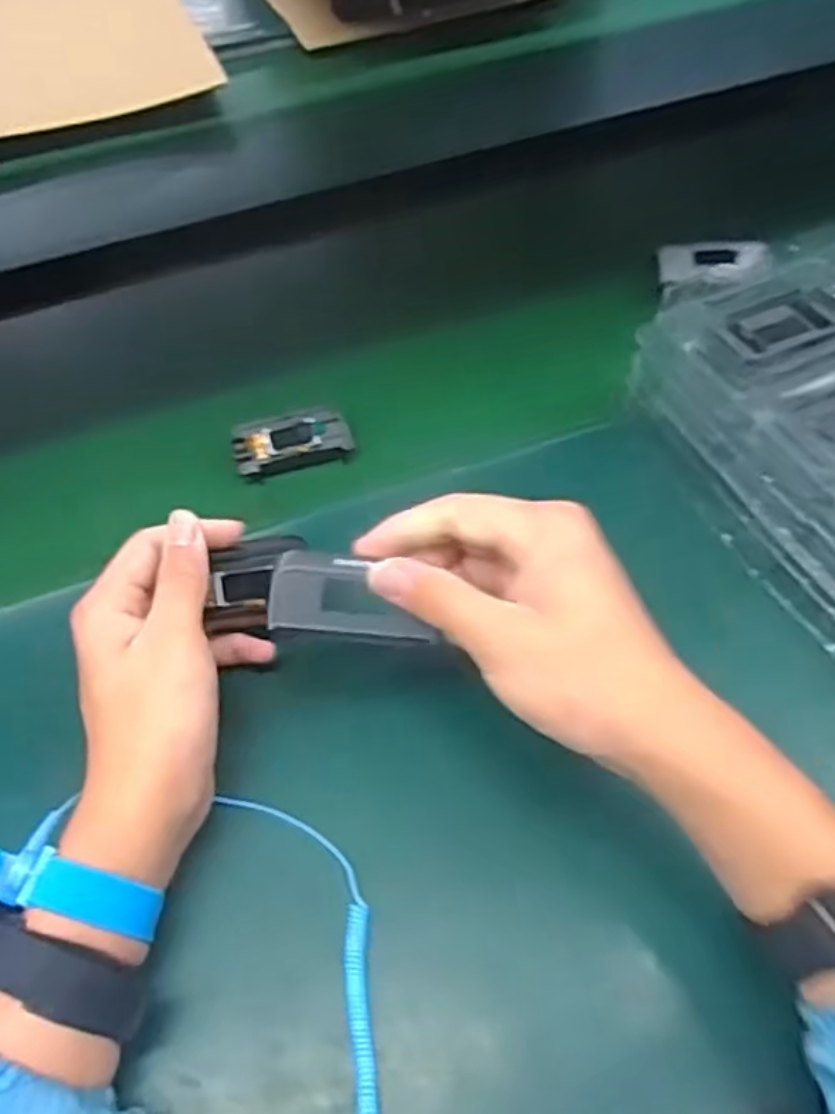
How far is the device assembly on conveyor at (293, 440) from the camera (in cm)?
53.7
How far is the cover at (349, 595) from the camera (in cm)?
38.5
